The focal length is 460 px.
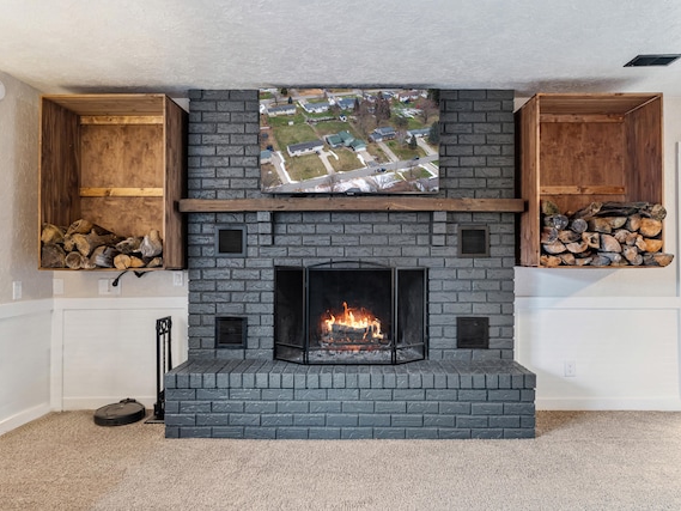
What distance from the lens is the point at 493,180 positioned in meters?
3.19

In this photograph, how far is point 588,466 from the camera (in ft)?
8.04

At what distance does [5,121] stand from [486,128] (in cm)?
316

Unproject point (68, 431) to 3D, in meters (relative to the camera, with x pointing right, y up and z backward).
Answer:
(-1.74, -1.13, -3.03)

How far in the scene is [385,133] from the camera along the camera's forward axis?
308 cm

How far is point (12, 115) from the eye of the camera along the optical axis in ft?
10.1

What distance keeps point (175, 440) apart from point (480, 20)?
115 inches

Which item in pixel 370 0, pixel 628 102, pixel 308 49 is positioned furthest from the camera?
pixel 628 102

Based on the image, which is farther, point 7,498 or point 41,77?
point 41,77

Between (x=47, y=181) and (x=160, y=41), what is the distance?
4.43 feet

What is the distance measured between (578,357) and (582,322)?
26 cm

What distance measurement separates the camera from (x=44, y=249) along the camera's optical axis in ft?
10.1

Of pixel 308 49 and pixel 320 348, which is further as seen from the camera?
pixel 320 348

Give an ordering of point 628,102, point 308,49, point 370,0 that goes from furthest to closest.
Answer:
point 628,102 > point 308,49 > point 370,0

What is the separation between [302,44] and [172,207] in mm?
1354

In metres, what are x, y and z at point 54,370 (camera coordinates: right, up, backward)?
(-2.07, -0.83, -3.43)

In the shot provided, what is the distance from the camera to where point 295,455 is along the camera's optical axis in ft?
8.69

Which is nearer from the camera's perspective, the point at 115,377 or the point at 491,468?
the point at 491,468

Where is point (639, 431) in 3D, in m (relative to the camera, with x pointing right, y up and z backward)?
(1.94, -1.14, -2.93)

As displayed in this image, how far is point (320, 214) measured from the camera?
3236 millimetres

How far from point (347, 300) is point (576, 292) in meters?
1.69

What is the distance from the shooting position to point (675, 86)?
10.2 ft

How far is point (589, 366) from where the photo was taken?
333 centimetres
